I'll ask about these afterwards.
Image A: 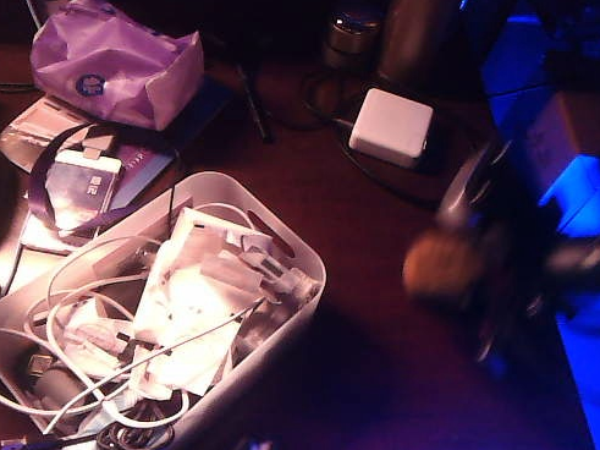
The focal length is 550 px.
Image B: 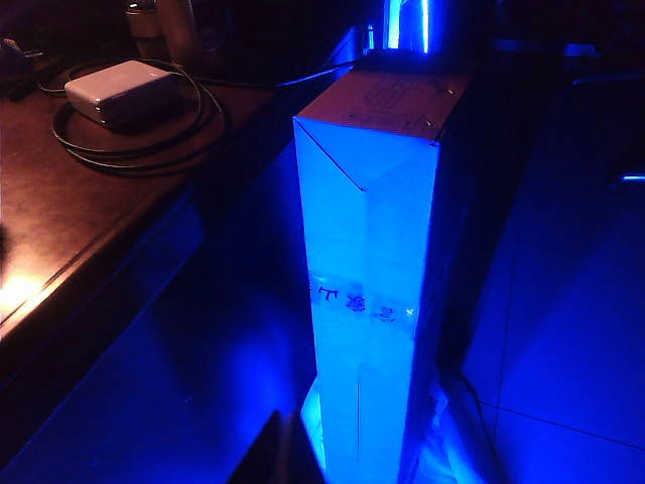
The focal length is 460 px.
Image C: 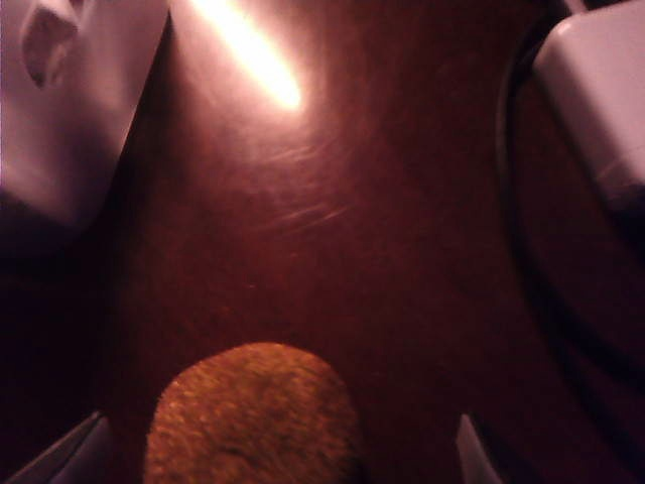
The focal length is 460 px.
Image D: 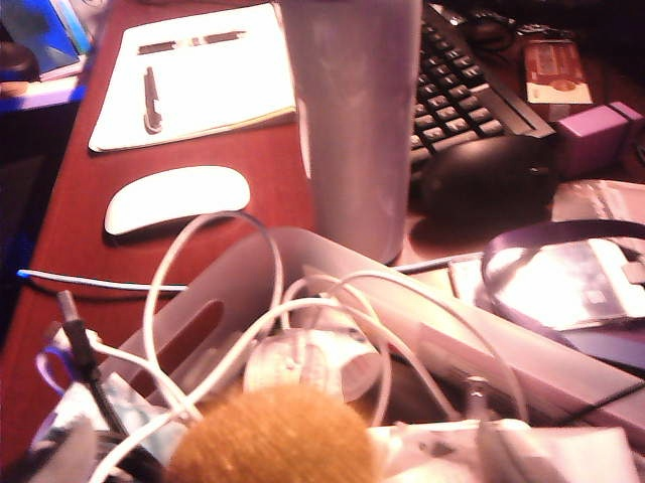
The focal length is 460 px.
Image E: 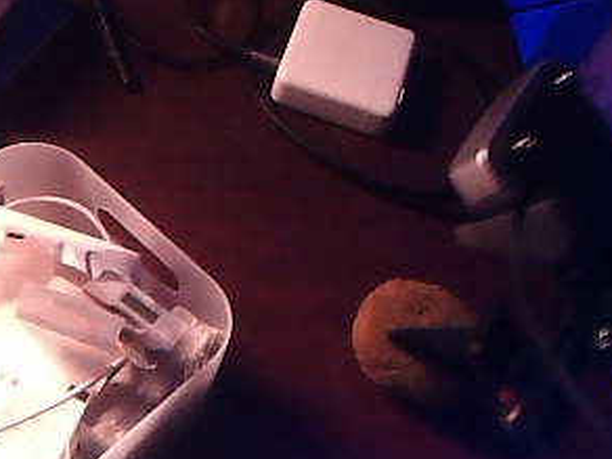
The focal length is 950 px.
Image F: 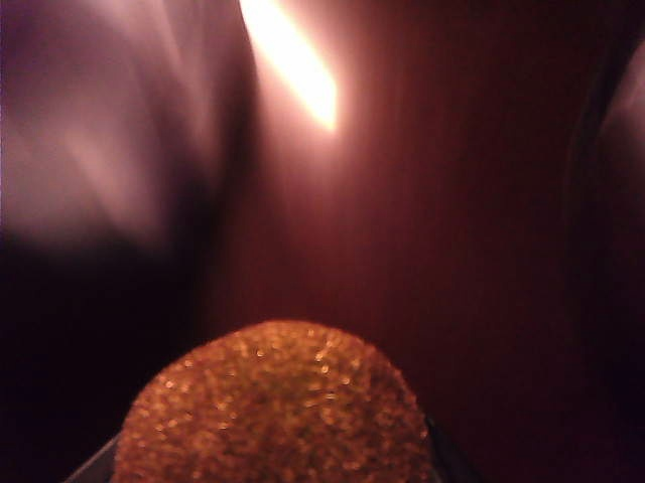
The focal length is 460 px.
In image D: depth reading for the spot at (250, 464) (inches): 4.9
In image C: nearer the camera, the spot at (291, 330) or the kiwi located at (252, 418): kiwi located at (252, 418)
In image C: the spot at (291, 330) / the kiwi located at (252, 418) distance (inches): 2.3
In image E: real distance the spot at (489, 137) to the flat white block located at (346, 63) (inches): 9.9
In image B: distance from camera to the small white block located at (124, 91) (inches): 16.3
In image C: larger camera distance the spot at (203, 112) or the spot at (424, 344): spot at (203, 112)
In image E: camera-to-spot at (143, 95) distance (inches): 23.6
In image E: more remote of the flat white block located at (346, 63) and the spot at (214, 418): flat white block located at (346, 63)
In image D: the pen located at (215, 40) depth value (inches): 23.1
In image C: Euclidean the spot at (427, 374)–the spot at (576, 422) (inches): 2.0
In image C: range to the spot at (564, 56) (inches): 7.1
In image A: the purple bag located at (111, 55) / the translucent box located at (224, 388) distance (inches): 12.8
